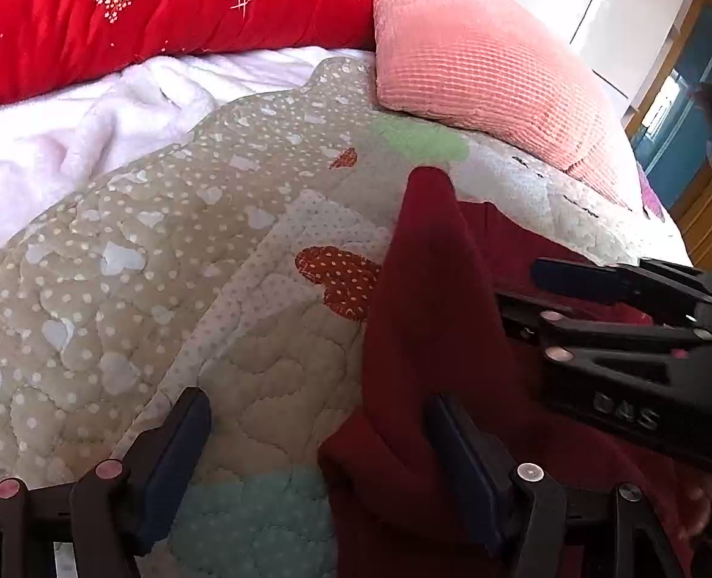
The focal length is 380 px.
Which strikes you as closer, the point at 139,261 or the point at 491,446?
the point at 491,446

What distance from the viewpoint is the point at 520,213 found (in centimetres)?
27.9

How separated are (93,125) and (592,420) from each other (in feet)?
0.92

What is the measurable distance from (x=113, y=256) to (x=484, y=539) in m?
0.15

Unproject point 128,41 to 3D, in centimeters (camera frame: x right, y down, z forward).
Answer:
(-17.2, -20.1, 20.9)

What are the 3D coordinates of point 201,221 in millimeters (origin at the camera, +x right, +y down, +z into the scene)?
(-68, -31, 155)

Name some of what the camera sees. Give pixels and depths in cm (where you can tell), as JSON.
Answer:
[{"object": "red flowered duvet", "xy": [47, 16]}, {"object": "dark red garment", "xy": [419, 322], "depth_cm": 13.1}, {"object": "pink pillow", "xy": [481, 66], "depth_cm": 29.4}, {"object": "quilted bed cover", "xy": [90, 297], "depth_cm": 11.0}]

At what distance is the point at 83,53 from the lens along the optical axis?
0.599ft

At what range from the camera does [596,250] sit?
0.29m

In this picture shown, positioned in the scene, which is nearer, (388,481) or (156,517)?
(156,517)

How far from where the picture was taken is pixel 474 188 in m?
0.27

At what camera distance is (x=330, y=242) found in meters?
0.18

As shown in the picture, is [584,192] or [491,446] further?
[584,192]

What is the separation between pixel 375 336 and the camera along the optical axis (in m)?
0.13

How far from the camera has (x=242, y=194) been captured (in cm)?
17.7

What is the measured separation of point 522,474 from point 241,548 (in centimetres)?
7.7

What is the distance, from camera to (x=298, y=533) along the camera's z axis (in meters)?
0.09

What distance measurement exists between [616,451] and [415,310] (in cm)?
10.7
